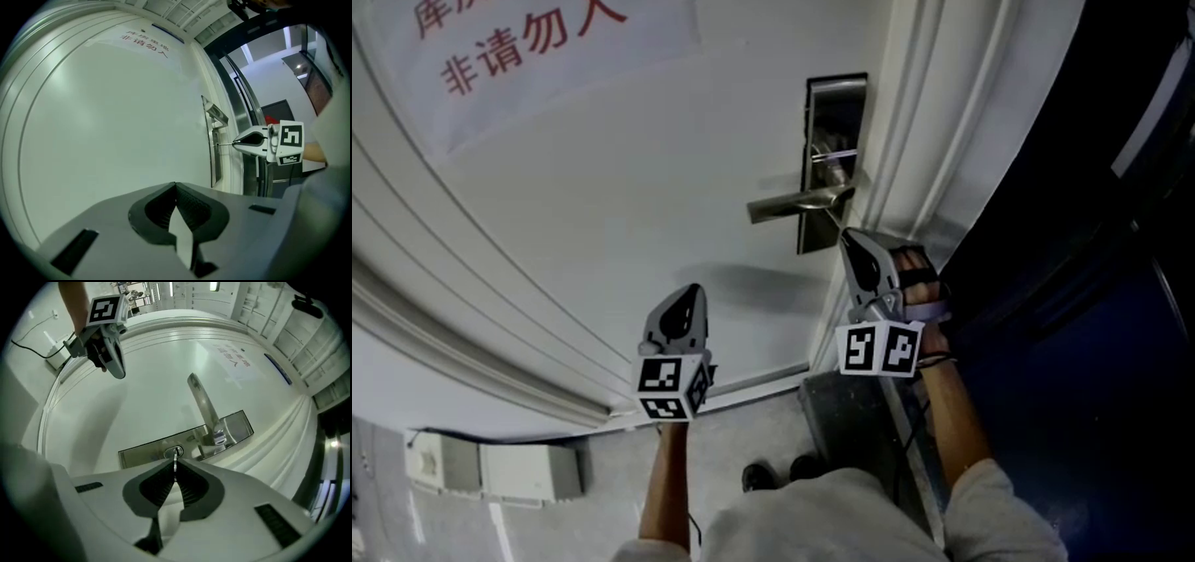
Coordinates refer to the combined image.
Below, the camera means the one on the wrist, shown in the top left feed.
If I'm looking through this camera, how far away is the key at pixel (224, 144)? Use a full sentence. The key at pixel (224, 144) lies at roughly 0.296 m from the camera.
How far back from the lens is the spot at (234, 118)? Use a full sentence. The camera is separated from the spot at (234, 118) by 0.366 m.
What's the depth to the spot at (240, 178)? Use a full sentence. In this image, the depth of the spot at (240, 178) is roughly 0.286 m.
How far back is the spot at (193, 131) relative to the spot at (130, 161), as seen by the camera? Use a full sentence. Behind the spot at (130, 161), at a greater camera distance, sits the spot at (193, 131), by 0.106 m.
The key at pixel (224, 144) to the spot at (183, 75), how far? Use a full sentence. A straight line from the key at pixel (224, 144) to the spot at (183, 75) would be 0.310 m long.
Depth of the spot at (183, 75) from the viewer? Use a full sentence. Along the camera's viewing axis, the spot at (183, 75) is 0.264 m out.
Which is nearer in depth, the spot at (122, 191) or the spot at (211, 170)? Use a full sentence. Looking at the spot at (122, 191) and the spot at (211, 170), what sits nearer the lens is the spot at (122, 191).
